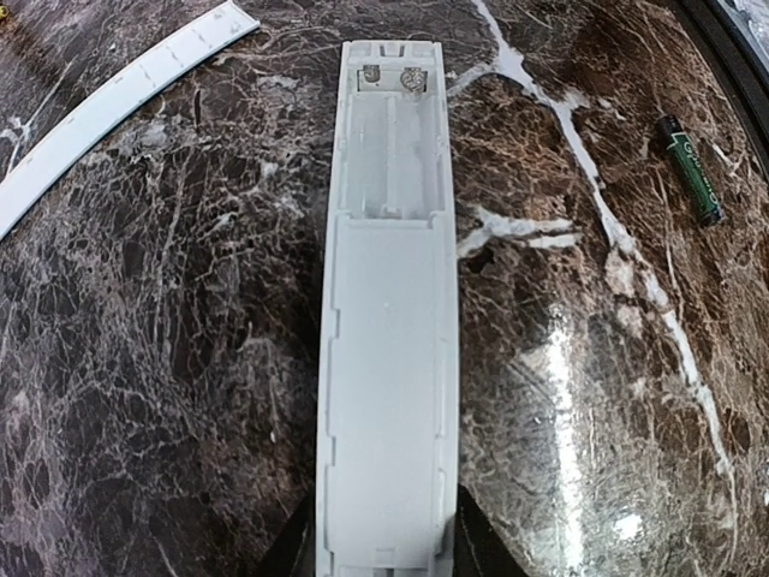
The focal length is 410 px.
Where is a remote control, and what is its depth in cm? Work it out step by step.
Pixel: (386, 361)
Edges: (322, 307), (457, 310)
Size in the image = sqrt((457 - 322)^2 + (310 - 307)^2) = 135 px
Real size: about 2.9 cm
Depth = focal length * real size / size in the image = 410 * 2.9 / 135 = 8.8 cm
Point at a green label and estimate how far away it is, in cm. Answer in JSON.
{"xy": [692, 170], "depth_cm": 11.2}
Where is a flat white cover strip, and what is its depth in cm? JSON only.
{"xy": [109, 102], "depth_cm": 13.2}
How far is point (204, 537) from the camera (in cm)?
9.4
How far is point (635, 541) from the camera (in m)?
0.09
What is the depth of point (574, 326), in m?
0.10
